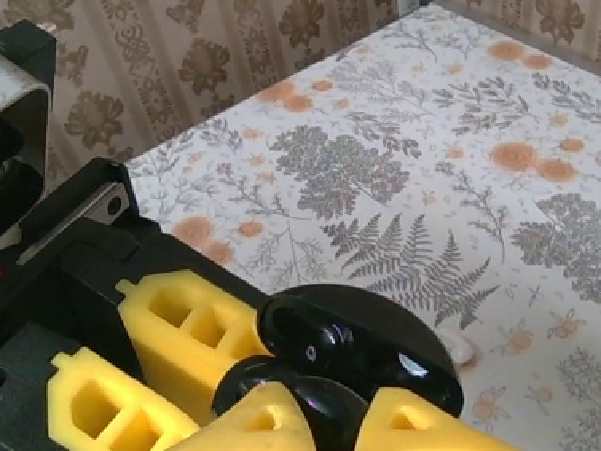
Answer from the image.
[request] In three-dimensional space, how far apart are the spot at pixel (158, 357) and the spot at pixel (576, 301) in centimetres?
[reply] 38.4 cm
[request] distance from camera to the spot at pixel (499, 314) in centimetres?
[reply] 45.9 cm
[request] Depth to the spot at pixel (158, 357), please. Report lengths in centimetres.
[reply] 15.3 cm
